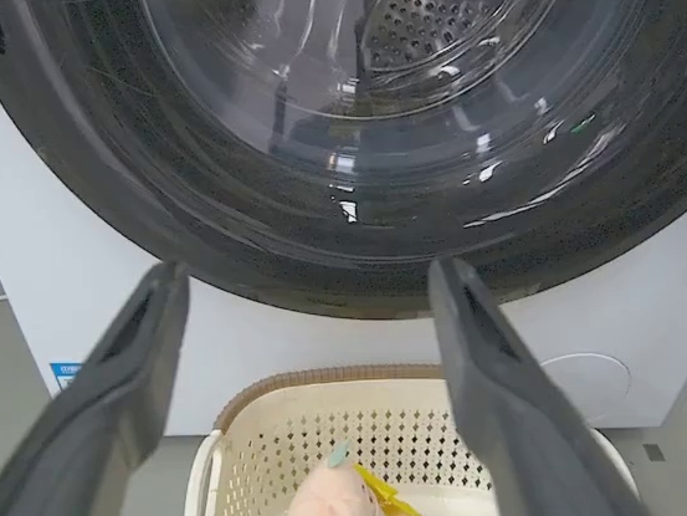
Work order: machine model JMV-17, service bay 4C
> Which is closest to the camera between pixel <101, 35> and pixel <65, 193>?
Pixel <101, 35>.
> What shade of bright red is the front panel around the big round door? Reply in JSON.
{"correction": "The front panel is not red", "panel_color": "white"}
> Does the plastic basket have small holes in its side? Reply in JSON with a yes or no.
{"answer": "yes"}
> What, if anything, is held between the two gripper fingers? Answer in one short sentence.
The gripper is not holding anything.
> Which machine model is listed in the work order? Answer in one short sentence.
The machine model listed is JMV-17.
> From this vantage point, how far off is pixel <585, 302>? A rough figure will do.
51 cm.
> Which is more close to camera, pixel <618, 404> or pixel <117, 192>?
Pixel <117, 192>.
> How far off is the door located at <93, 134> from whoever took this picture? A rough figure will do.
37 cm.
